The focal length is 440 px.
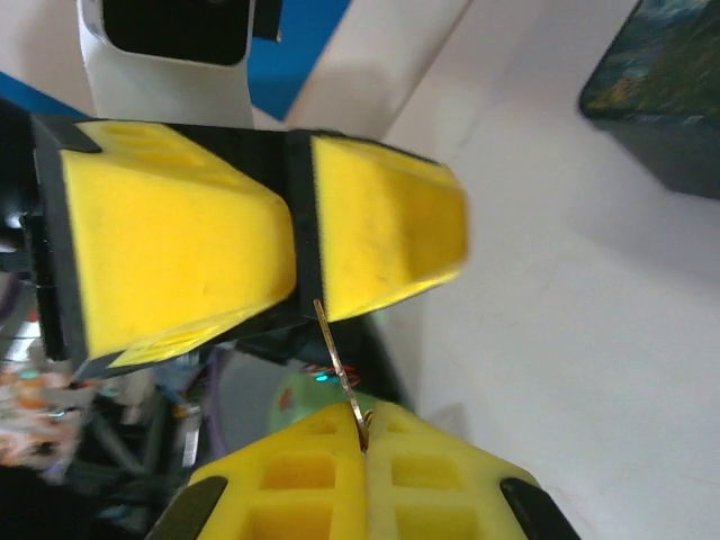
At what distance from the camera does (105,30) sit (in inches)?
4.70

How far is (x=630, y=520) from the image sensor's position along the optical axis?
209 millimetres

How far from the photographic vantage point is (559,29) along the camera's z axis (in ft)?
1.326

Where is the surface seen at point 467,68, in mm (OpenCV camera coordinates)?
(131, -241, 525)

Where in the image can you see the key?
(338,371)

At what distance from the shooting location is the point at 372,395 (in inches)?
15.75

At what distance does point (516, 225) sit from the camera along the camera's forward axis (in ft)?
1.154

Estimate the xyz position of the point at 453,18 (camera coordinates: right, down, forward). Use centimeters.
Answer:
(13.8, -36.2, 63.1)

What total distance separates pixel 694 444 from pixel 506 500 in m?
0.202

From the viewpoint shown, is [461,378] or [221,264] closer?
[221,264]

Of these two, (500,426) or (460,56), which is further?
(460,56)

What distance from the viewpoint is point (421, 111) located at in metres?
0.585

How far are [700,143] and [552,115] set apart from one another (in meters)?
0.204

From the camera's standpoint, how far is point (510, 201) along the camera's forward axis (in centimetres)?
37.0

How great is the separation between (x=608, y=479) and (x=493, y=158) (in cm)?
28.4

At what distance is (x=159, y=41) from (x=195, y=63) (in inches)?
0.44

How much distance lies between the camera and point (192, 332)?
0.228ft

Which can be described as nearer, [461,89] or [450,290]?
[450,290]
